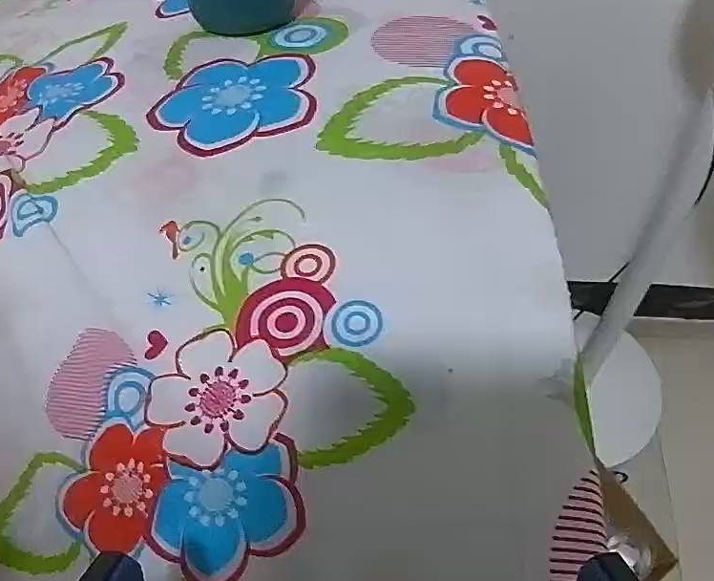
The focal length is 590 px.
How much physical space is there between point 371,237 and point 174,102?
0.449 ft

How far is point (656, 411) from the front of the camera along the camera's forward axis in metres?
0.890

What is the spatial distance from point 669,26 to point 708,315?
0.649 metres

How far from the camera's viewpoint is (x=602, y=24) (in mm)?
596

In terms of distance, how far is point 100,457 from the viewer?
150mm

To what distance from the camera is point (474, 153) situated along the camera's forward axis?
0.221 m

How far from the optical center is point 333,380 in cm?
16.0

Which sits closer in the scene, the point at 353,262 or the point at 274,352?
the point at 274,352

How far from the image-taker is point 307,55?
281mm

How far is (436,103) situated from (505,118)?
0.030 meters

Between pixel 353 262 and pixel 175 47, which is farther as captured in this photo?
pixel 175 47

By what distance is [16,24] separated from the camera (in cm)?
40.2

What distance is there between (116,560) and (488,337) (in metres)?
0.115

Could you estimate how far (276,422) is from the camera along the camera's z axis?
0.154 metres

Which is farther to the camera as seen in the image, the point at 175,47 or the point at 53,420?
the point at 175,47

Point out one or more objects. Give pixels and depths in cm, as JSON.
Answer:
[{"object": "tablecloth", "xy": [268, 178], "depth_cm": 21.9}]

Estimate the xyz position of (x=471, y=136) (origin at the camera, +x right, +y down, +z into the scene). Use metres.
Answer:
(0.045, -0.063, 0.228)

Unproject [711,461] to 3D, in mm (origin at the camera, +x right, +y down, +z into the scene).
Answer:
(620, 270, 857)
